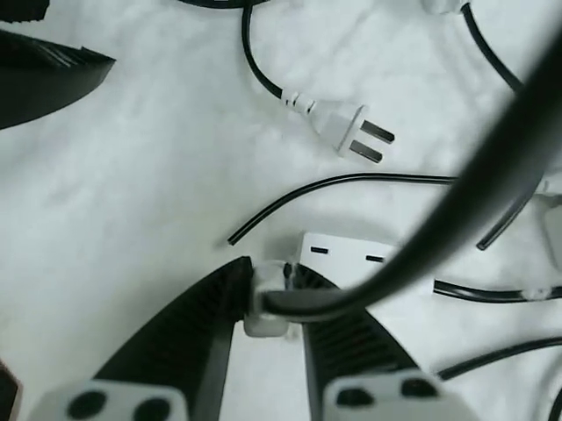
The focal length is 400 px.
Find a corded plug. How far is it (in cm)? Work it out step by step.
Position in the image: (336, 120)
Opposite edges: (332, 147), (341, 102)
Apparent size = sqrt((341 - 332)^2 + (147 - 102)^2) = 46 px
Physical size: about 2.1 cm
Distance = focal length * physical size / apparent size = 400 * 2.1 / 46 = 18.3 cm
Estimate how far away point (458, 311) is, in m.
0.17
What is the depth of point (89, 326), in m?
0.17
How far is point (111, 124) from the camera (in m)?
0.20
